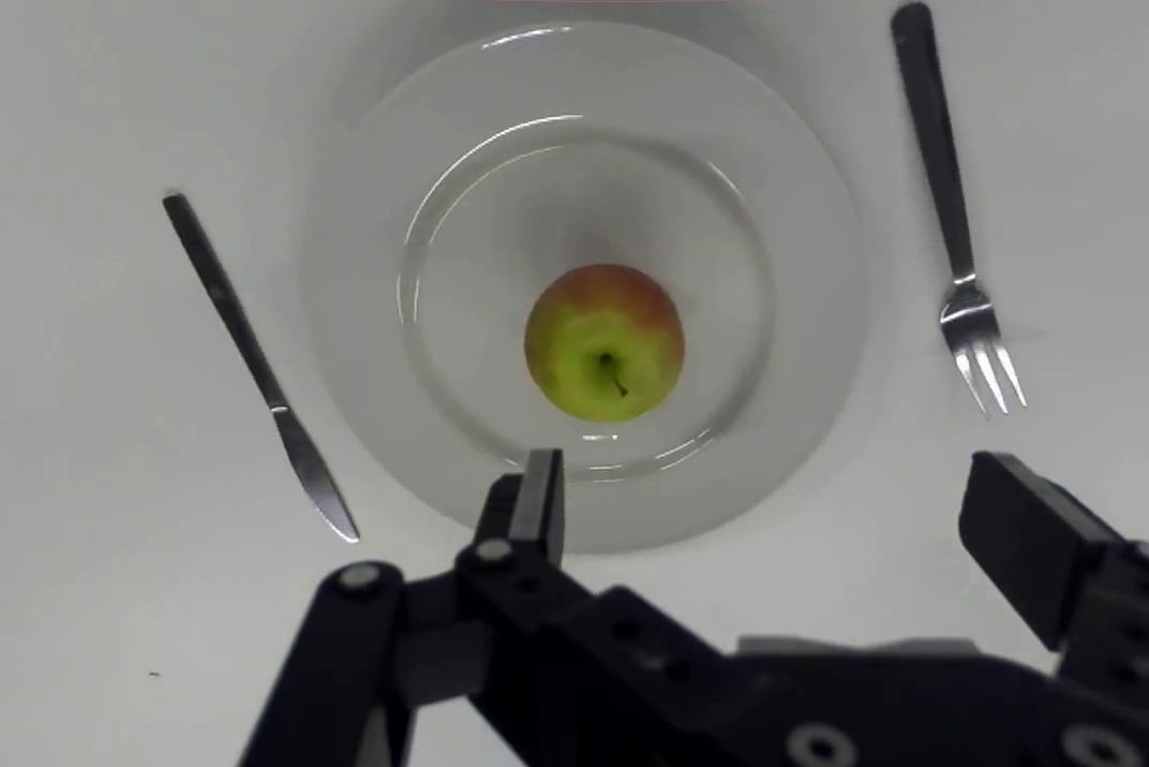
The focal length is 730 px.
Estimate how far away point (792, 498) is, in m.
0.398
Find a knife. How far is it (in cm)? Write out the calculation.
Position in the image: (252, 358)
Edges: (167, 195), (349, 542)
Apparent size = sqrt((349 - 167)**2 + (542 - 195)**2) = 392 px
Actual size ~ 20.2 cm
Distance = focal length * actual size / apparent size = 730 * 20.2 / 392 = 37.6 cm
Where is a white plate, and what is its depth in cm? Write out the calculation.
Position in the image: (809, 232)
Edges: (303, 257), (868, 313)
Apparent size = sqrt((868 - 303)**2 + (313 - 257)**2) = 568 px
Actual size ~ 25.3 cm
Distance = focal length * actual size / apparent size = 730 * 25.3 / 568 = 32.5 cm
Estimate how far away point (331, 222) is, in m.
0.320
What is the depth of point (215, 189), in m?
0.337
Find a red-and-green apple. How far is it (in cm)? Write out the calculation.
Position in the image: (606, 342)
Edges: (524, 344), (684, 344)
Apparent size = 684 - 524 = 160 px
Actual size ~ 6.5 cm
Distance = focal length * actual size / apparent size = 730 * 6.5 / 160 = 29.7 cm
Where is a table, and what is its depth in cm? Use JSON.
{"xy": [80, 484], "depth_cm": 41.0}
